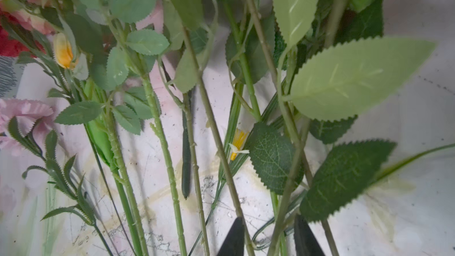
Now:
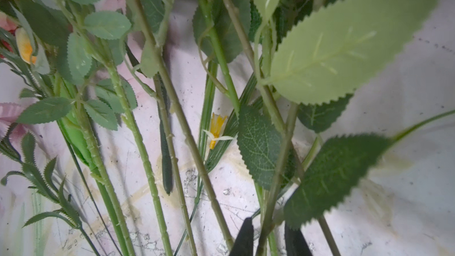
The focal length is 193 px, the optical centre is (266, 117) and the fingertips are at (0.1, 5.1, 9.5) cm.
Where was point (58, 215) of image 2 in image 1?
[73, 211]
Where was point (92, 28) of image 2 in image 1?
[133, 44]
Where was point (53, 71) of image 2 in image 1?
[88, 77]
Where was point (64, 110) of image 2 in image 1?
[95, 113]
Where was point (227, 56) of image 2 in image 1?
[253, 78]
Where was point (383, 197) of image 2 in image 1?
[387, 216]
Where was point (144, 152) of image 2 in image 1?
[168, 158]
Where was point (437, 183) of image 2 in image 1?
[436, 206]
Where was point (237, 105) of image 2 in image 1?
[260, 123]
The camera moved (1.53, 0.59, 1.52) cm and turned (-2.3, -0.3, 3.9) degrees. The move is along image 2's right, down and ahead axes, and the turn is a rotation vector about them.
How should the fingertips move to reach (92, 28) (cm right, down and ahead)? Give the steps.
Same point in image 1: (133, 44)
Lens distortion: small
With the camera's turn undone = (133, 44) rotated by (2.3, 0.3, -3.9) degrees = (128, 45)
Parallax in x = 128 − 92 = 36 px
Pixels from centre = 128 − 266 = -138 px
Depth = (focal length × move right − pixels from centre × move ahead) / parallax = (193 × 1.53 − (-138) × 1.52) / 36 = (295.29 − (-209.76)) / 36 = 505.05 / 36 = 14.0 cm
Right of the camera ≈ -12.7 cm
Down from the camera ≈ -6.0 cm
From the fingertips = (right, down, depth) − fingertips = (-12.7, -6.0, 14.0) − (0.1, 5.1, 9.5) = (-12.8, -11.1, 4.5) cm
Between the fingers? no
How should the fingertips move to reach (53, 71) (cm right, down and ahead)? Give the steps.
Same point in image 1: (88, 77)
Lens distortion: small
With the camera's turn undone = (88, 77) rotated by (2.3, 0.3, -3.9) degrees = (86, 81)
Parallax in x = 86 − 53 = 33 px
Pixels from centre = 86 − 266 = -180 px
Depth = (focal length × move right − pixels from centre × move ahead) / parallax = (193 × 1.53 − (-180) × 1.52) / 33 = (295.29 − (-273.6)) / 33 = 568.89 / 33 = 17.2 cm
Right of the camera ≈ -19.1 cm
Down from the camera ≈ -3.8 cm
From the fingertips = (right, down, depth) − fingertips = (-19.1, -3.8, 17.2) − (0.1, 5.1, 9.5) = (-19.2, -8.9, 7.7) cm
Between the fingers? no
